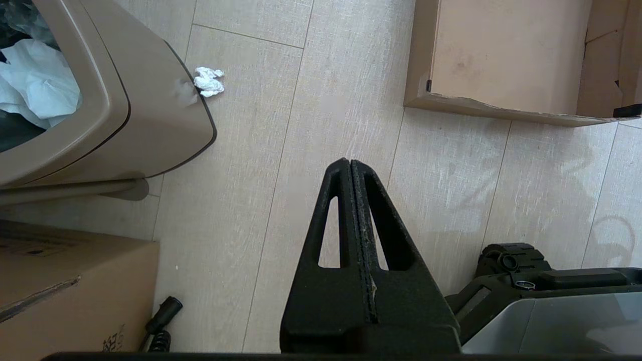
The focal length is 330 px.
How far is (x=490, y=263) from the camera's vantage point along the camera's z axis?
1.816ft

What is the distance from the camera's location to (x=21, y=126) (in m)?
0.378

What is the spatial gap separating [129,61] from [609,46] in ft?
2.445

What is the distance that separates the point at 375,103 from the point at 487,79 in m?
0.216

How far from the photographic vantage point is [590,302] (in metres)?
0.372

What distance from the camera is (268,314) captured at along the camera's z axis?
0.632 m

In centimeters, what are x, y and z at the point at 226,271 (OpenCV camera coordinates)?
(-18.1, 16.5, 62.8)

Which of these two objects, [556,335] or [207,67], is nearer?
[556,335]

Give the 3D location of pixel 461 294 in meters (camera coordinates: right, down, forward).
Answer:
(0.190, 0.147, 0.437)

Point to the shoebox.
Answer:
(501, 107)

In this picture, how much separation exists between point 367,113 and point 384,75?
0.075 metres

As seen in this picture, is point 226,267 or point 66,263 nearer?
point 66,263

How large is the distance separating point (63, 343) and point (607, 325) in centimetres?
66.7

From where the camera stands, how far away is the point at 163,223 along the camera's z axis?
620 mm

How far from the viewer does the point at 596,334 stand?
37.6 centimetres

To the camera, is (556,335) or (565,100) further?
(565,100)

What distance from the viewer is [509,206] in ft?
2.055

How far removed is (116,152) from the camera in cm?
37.4
